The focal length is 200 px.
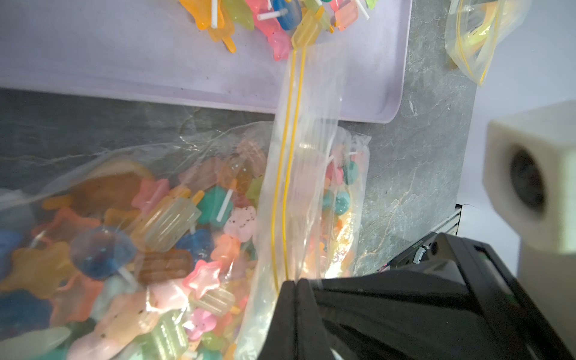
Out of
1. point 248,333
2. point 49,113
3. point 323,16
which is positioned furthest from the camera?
point 323,16

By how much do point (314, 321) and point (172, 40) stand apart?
137mm

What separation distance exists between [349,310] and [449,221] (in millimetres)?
584

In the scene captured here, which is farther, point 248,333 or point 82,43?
point 248,333

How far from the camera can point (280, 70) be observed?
146mm

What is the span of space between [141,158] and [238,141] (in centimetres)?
5.4

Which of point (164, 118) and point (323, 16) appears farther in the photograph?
point (323, 16)

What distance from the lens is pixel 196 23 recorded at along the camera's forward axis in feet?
0.339

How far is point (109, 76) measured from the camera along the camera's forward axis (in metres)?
0.094

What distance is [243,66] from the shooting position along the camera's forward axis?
5.10 inches

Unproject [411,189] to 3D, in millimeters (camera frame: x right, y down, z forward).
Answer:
(199, 19, 330)

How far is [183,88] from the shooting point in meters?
0.112

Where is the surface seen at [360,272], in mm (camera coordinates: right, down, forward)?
(95, 120, 272)

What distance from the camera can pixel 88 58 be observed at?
88 mm

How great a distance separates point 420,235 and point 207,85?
0.437 metres

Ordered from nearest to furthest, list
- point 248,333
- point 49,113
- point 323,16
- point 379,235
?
point 49,113 < point 248,333 < point 323,16 < point 379,235

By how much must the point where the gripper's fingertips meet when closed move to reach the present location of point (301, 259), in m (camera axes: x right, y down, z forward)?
(0.006, -0.009, 0.015)

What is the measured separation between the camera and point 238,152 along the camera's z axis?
13.4 centimetres

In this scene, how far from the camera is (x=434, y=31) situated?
0.293 metres

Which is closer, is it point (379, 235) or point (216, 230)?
point (216, 230)

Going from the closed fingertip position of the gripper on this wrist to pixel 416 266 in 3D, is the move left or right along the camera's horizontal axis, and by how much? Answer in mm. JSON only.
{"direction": "right", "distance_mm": 60}

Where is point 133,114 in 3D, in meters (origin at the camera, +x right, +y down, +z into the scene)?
(-0.079, -0.030, 0.102)

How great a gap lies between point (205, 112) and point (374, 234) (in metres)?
0.253

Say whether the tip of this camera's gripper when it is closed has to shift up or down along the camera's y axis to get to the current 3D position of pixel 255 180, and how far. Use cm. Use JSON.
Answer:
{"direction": "up", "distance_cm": 4.9}

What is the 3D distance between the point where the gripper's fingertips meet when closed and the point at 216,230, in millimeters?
53

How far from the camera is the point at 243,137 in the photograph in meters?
0.137

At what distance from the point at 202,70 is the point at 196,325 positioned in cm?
13.6
